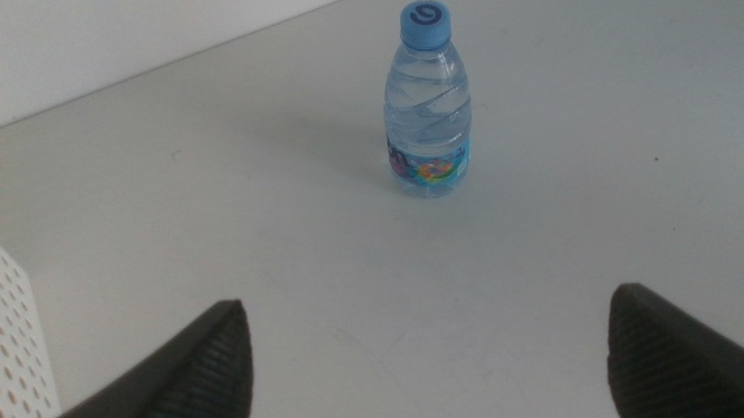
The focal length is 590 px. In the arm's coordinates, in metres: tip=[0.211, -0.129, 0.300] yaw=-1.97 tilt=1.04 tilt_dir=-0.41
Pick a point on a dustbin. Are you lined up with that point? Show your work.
Dustbin: pixel (20, 332)
Where the gripper would land if lowered straight down: below the picture
Offset right in the picture ≈ -0.270 m
Offset up in the picture ≈ 0.122 m
Picture right, in the arm's axes = (cos(yaw), sin(yaw)) = (cos(-1.97), sin(-1.97)) = (-0.389, -0.921)
Picture up, in the arm's axes = (-sin(yaw), cos(yaw)) = (0.921, -0.389)
Move = offset right × picture right + offset up × picture up = -0.270 × (-0.389, -0.921) + 0.122 × (0.921, -0.389) = (0.217, 0.201) m
New position = tip + move = (0.211, -0.129) + (0.217, 0.201) = (0.428, 0.072) m
Length of the move = √(0.217² + 0.201²) = 0.296 m
Lined up (within 0.02 m)? 0.296 ≥ 0.02, so no
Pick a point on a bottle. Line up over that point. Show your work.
Bottle: pixel (429, 104)
Where the gripper would land if lowered straight down: below the picture
Offset right in the picture ≈ 0.005 m
Offset up in the picture ≈ 0.244 m
Picture right, in the arm's axes = (cos(yaw), sin(yaw)) = (cos(-1.97), sin(-1.97)) = (-0.389, -0.921)
Picture up, in the arm's axes = (-sin(yaw), cos(yaw)) = (0.921, -0.389)
Move = offset right × picture right + offset up × picture up = 0.005 × (-0.389, -0.921) + 0.244 × (0.921, -0.389) = (0.223, -0.100) m
New position = tip + move = (0.211, -0.129) + (0.223, -0.100) = (0.434, -0.229) m
Length of the move = √(0.223² + (-0.100)²) = 0.244 m
Lined up before moving (within 0.02 m)? 0.244 ≥ 0.02, so no
